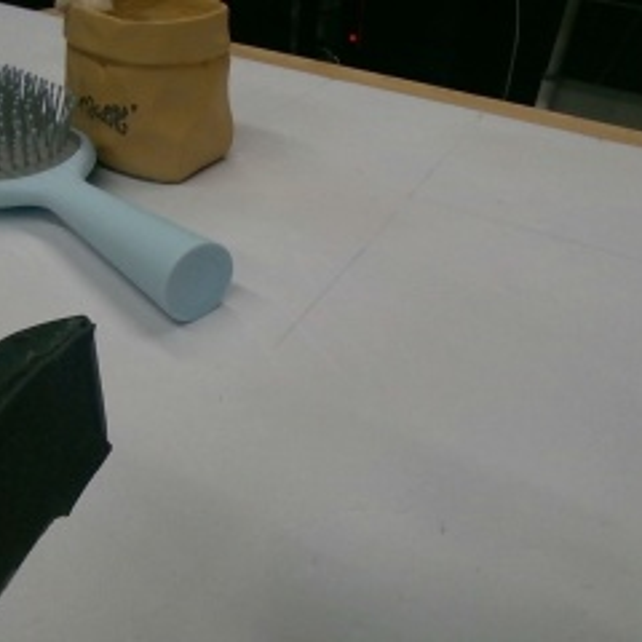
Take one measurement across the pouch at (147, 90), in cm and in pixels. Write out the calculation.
Real size ≈ 7.3 cm
Edges: (73, 93), (226, 88)
Size in pixels = √((226 - 73)² + (93 - 88)²) = 153 px
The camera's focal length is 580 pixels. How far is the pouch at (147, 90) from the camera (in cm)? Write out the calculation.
Distance = focal length × real size / size in pixels = 580 × 7.3 / 153 = 27.7 cm
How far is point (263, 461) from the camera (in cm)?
16.9
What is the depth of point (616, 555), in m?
0.15
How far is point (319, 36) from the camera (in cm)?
185.5
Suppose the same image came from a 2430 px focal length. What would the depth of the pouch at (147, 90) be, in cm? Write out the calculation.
Distance = focal length × real size / size in pixels = 2430 × 7.3 / 153 = 115.9 cm
